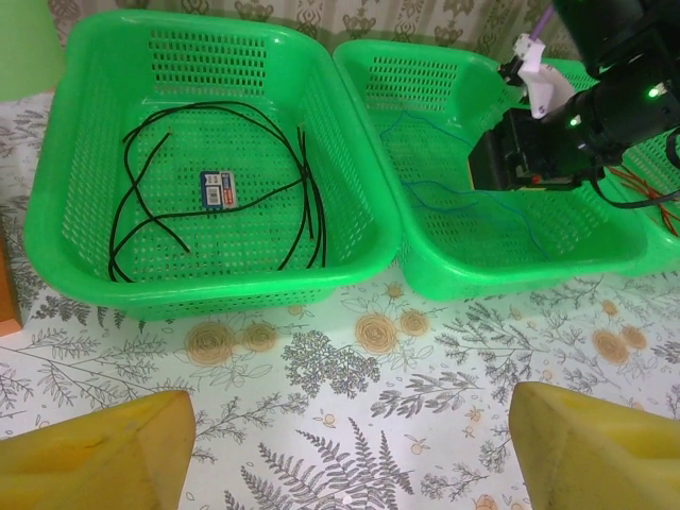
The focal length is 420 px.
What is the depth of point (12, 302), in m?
0.313
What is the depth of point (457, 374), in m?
0.377
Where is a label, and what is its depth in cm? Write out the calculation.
Position in the image: (218, 185)
Edge pixels: (201, 190), (235, 190)
Size in the image = 235 - 201 = 34 px
Physical size: about 3.5 cm
Distance = focal length * physical size / size in the image = 420 * 3.5 / 34 = 43.2 cm
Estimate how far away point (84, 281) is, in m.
0.251
